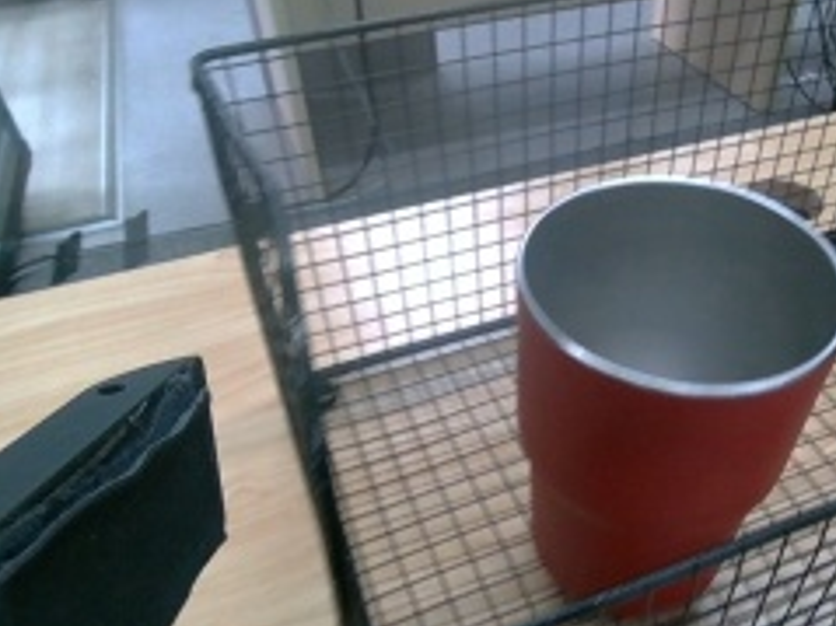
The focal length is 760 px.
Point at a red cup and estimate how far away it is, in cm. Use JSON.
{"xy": [687, 295], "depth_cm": 24.7}
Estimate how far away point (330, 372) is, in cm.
36.7
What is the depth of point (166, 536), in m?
0.074
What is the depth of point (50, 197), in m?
1.699
